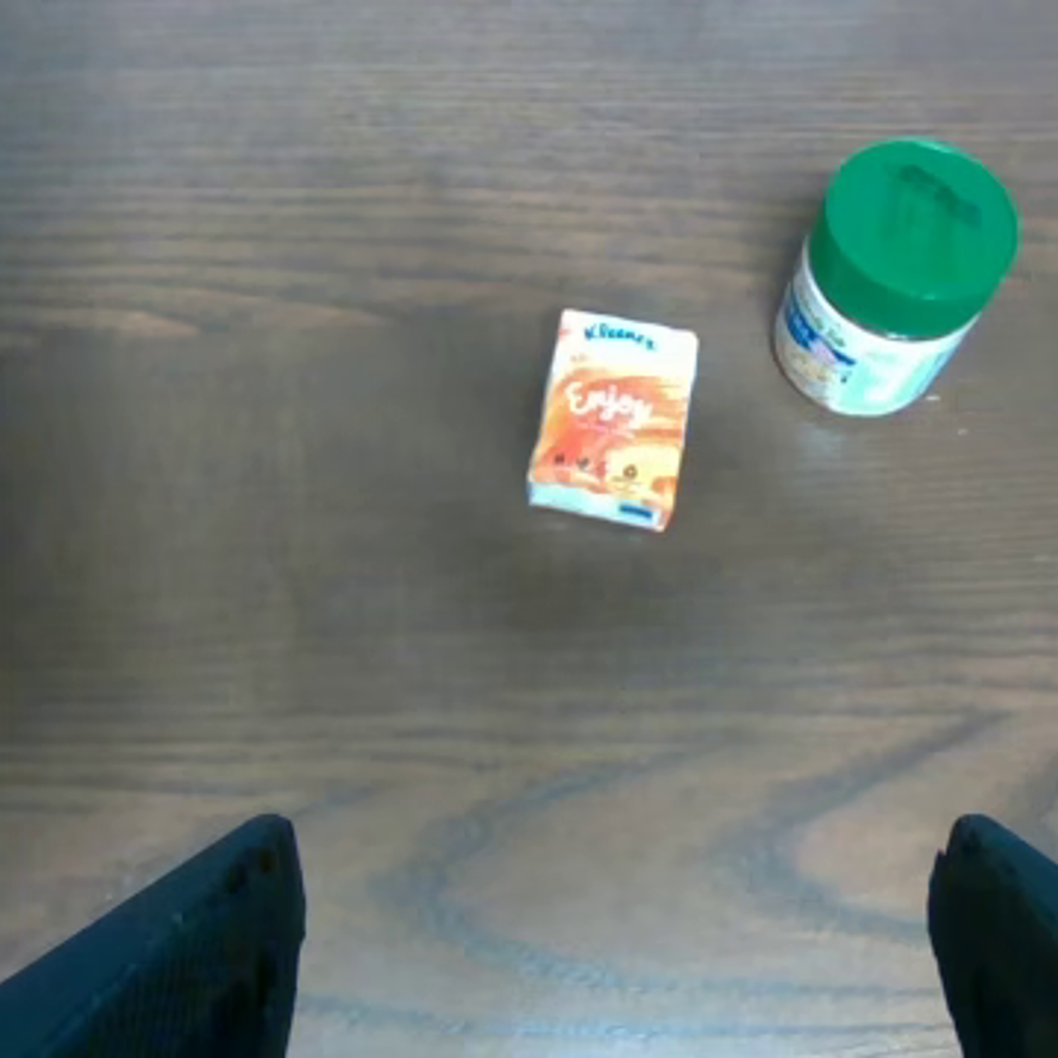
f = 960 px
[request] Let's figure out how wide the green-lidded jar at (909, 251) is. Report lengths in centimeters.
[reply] ~6.1 cm
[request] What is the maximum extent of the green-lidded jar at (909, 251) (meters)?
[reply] ~0.099 m
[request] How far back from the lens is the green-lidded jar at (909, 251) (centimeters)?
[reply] ~30.9 cm
